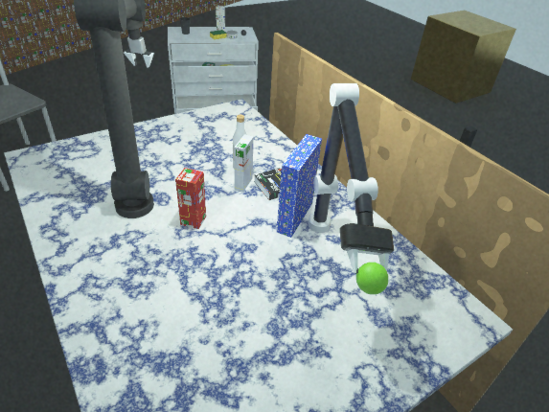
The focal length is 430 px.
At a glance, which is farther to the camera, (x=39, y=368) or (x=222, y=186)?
(x=39, y=368)

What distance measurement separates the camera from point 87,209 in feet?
4.986

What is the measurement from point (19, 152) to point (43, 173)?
196 millimetres

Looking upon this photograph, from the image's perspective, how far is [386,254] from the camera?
1096mm

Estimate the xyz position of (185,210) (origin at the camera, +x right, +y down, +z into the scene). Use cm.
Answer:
(-29.5, 1.4, 143.3)

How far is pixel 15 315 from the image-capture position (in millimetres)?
2078

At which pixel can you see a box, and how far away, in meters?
(243, 163), 1.552 meters

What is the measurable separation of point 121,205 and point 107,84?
1.422 ft

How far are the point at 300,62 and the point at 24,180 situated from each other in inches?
49.48

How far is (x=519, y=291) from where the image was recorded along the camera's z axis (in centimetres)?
138.3

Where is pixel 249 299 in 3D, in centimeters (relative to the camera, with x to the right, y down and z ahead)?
(-7.2, 27.3, 126.6)

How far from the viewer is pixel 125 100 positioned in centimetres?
127.9

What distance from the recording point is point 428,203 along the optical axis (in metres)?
1.597

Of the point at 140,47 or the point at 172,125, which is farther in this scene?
the point at 172,125

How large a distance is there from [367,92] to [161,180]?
0.877m

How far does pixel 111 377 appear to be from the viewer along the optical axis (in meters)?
1.069

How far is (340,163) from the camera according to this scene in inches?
78.05

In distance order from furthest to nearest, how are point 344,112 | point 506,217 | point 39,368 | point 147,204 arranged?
point 39,368, point 147,204, point 506,217, point 344,112
